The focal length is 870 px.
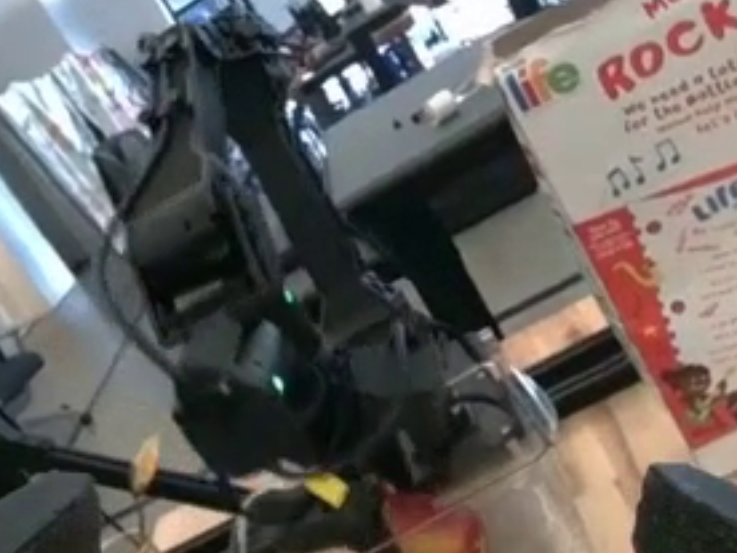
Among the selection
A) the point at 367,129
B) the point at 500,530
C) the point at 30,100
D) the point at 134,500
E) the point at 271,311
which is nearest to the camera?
the point at 271,311

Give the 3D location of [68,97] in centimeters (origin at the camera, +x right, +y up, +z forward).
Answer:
(-178.8, 105.5, 506.3)

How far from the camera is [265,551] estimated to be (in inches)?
23.02

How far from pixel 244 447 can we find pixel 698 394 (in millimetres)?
292

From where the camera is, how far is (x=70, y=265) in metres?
5.192

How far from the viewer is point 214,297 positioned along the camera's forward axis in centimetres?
48.6

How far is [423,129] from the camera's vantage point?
1.205 m

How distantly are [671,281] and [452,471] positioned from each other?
9.18 inches

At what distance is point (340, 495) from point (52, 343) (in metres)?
4.629

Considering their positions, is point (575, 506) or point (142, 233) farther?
point (575, 506)

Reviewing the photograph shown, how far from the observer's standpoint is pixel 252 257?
484 millimetres

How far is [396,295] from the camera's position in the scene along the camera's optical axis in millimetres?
721

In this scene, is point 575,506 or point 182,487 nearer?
point 575,506

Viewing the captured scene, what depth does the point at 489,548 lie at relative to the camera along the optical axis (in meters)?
0.568

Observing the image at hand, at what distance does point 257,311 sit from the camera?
1.571ft

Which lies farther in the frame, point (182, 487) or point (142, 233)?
point (182, 487)

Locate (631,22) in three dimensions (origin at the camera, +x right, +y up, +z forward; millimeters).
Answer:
(129, 125, 451)

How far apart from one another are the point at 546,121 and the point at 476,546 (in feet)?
0.898

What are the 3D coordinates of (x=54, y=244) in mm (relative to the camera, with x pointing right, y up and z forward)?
(-1931, 194, 5177)

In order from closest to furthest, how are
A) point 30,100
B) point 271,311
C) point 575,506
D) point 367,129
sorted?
1. point 271,311
2. point 575,506
3. point 367,129
4. point 30,100

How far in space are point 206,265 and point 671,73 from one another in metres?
0.266

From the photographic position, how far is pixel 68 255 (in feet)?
17.025

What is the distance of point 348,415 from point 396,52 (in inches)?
131.26
